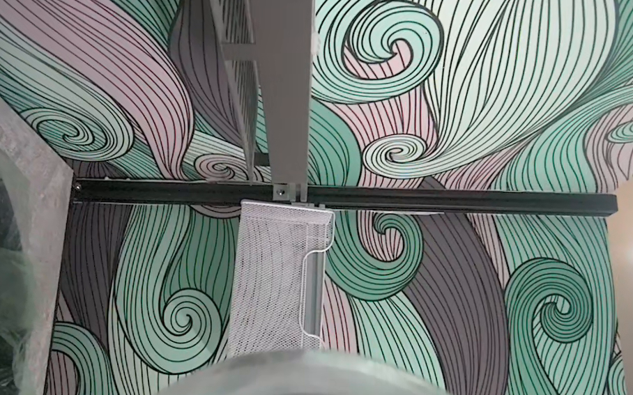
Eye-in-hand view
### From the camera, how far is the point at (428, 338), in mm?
778mm

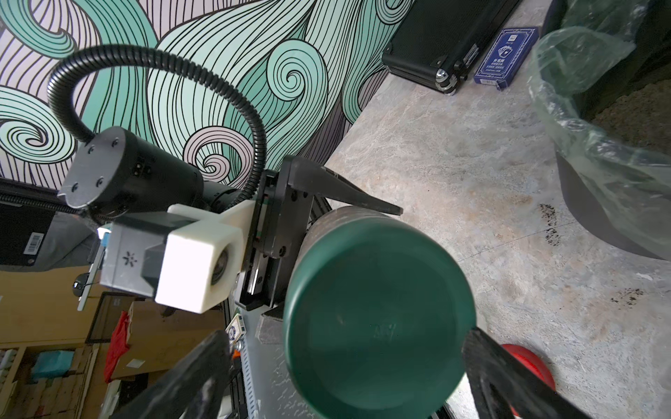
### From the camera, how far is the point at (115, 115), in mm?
469mm

